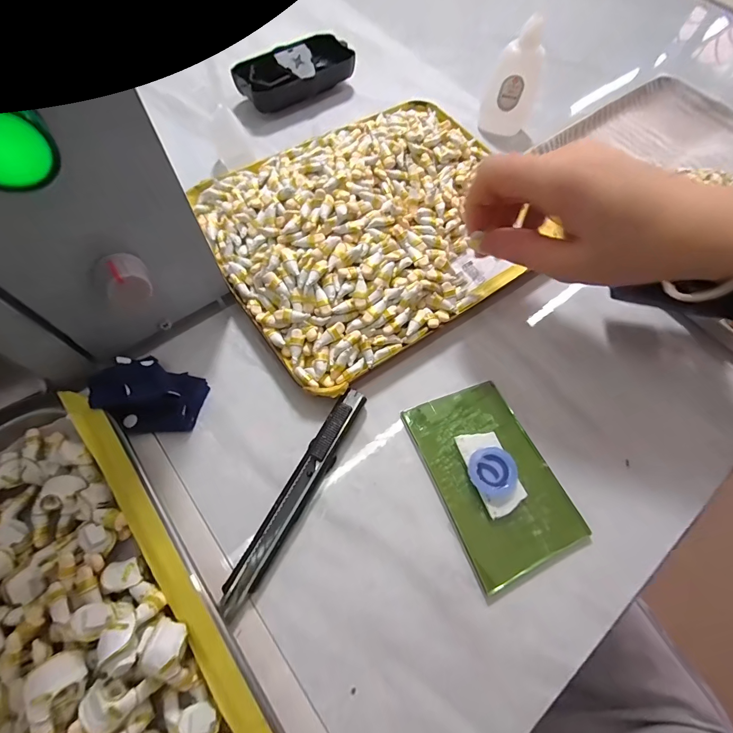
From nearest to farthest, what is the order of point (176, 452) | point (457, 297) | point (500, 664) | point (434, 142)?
point (500, 664)
point (176, 452)
point (457, 297)
point (434, 142)

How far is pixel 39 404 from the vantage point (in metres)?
0.20

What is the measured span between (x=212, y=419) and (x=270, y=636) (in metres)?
0.12

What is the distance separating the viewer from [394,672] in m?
0.18

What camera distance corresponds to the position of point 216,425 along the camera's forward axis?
224 mm

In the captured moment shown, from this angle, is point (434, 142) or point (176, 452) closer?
point (176, 452)

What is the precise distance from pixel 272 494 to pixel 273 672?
0.265 feet

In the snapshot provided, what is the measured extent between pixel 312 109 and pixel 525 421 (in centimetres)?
33.8

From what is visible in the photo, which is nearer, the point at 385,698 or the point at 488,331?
the point at 385,698

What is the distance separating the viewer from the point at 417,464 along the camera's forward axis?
0.22 metres

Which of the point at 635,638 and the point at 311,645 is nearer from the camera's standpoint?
the point at 311,645

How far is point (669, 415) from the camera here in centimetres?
24.0

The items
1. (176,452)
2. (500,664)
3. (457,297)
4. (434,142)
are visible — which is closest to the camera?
(500,664)

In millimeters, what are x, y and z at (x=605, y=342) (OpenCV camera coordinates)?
(167, -16, 259)

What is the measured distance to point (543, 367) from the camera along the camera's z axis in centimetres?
24.9

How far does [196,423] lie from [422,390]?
14.1cm

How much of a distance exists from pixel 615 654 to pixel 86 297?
0.46 m

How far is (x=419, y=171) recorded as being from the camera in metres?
0.29

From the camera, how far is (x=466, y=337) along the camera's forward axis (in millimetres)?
257

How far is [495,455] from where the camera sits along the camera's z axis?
215 mm

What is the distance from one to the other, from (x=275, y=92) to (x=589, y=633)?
0.45m

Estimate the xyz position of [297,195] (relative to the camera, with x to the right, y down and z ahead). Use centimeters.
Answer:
(-4.7, -11.7, 25.2)

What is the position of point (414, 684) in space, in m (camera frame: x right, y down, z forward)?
(0.023, 0.154, 0.179)
